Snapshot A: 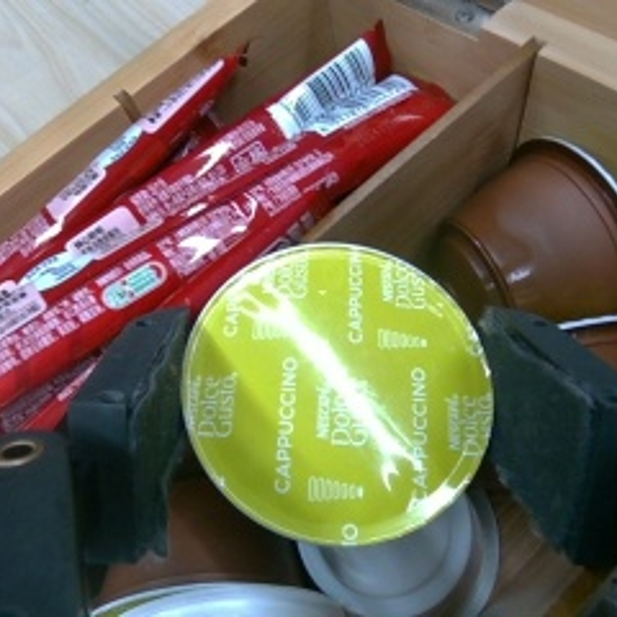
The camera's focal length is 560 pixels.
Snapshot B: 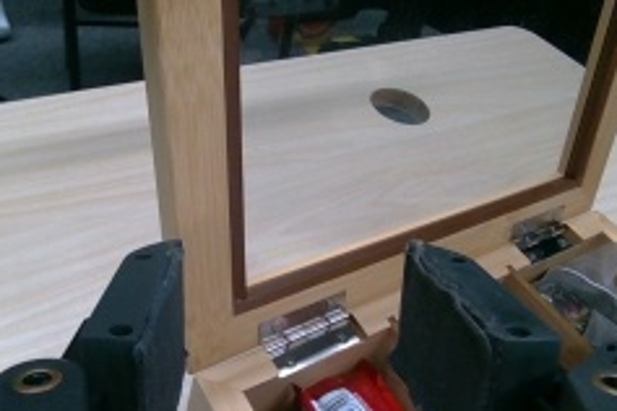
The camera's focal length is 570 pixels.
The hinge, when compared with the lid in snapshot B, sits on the left.
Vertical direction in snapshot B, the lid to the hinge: down.
